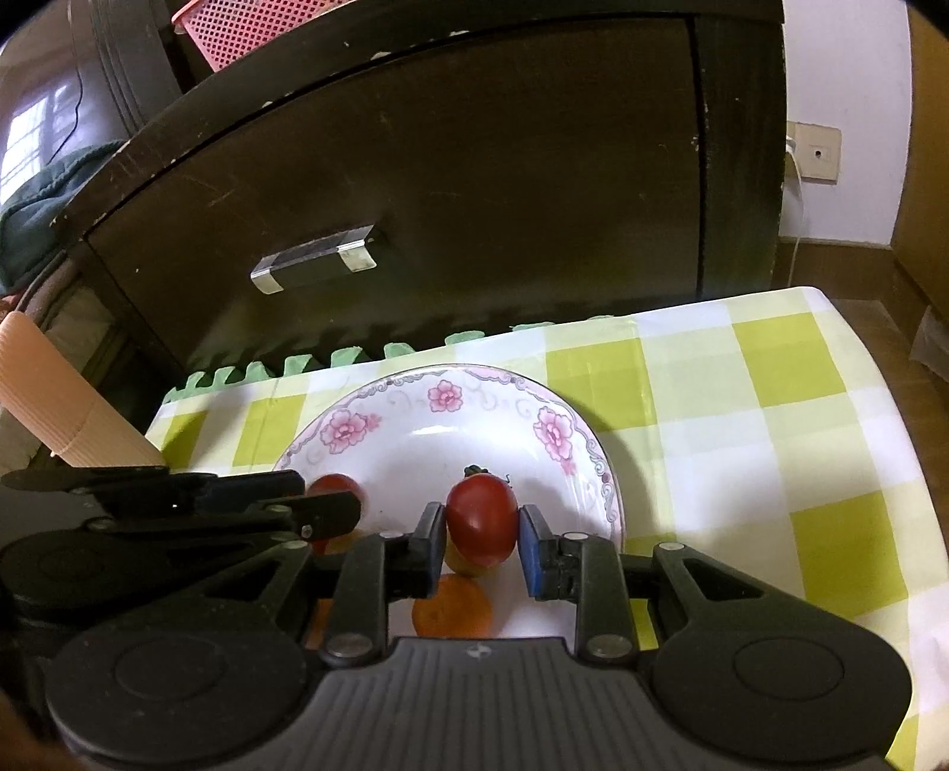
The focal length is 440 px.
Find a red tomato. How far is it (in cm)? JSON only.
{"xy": [482, 504], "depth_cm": 13.8}
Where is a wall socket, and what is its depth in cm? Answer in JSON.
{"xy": [818, 159], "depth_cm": 42.5}
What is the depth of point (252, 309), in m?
0.302
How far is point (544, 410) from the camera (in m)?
0.203
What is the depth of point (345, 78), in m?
0.165
